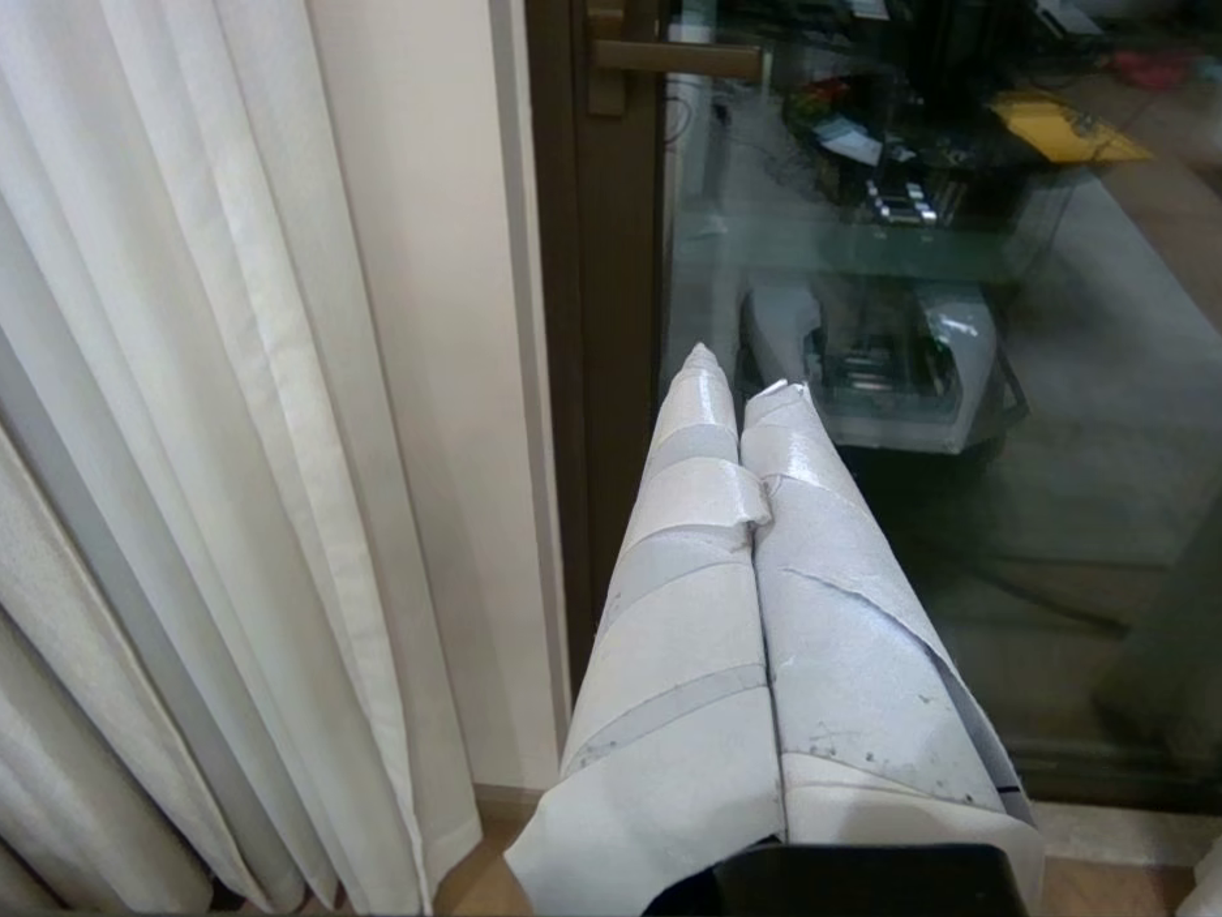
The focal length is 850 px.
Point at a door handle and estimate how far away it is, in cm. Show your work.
Pixel: (618, 56)
Opposite edges: (588, 58), (762, 58)
Size in pixels = 762 - 588 = 174 px
Physical size ≈ 11.9 cm
Depth = focal length · physical size / size in pixels = 850 · 11.9 / 174 = 58.1 cm
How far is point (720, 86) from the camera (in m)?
0.64
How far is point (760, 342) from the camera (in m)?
0.80
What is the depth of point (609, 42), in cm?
57.0
